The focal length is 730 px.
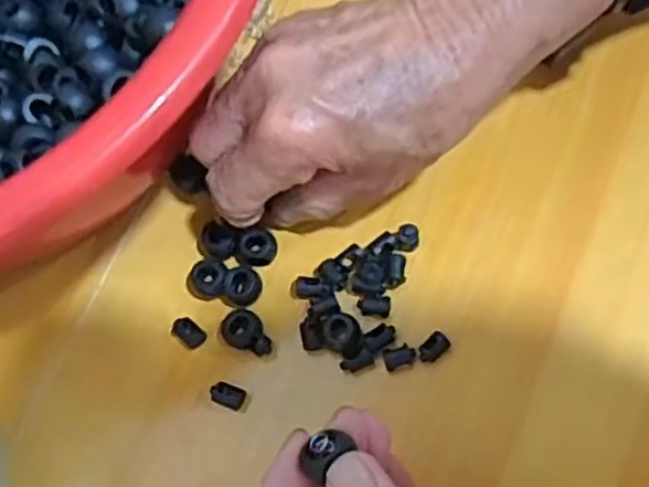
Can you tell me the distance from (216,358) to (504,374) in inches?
5.13

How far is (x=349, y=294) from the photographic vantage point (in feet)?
1.11

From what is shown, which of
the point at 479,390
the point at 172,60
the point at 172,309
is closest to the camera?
the point at 172,60

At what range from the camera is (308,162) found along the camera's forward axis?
0.923 feet

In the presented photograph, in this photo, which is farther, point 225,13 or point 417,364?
point 417,364

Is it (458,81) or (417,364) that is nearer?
(458,81)

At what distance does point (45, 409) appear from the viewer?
1.118ft

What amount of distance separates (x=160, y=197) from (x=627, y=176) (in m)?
0.22

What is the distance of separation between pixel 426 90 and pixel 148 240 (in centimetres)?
15.9

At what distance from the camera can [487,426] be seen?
0.31 meters

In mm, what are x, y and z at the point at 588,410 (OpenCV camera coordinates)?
(115, 72, 299)

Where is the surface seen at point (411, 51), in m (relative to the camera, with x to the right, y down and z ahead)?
(0.033, -0.069, 0.276)

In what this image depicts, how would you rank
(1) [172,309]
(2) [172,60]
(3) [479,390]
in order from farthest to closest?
(1) [172,309] > (3) [479,390] > (2) [172,60]

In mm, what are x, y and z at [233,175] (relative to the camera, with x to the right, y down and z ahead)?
(-34, -25, 298)

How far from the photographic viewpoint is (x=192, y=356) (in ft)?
1.11

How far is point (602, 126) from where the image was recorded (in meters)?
0.35

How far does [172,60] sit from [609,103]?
20.5 centimetres

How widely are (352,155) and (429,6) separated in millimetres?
61

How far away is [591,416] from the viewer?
29.8cm

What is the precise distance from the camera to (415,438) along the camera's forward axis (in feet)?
1.02

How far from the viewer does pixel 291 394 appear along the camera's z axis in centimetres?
32.7

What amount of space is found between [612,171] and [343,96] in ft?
0.46

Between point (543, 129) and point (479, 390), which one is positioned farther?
point (543, 129)
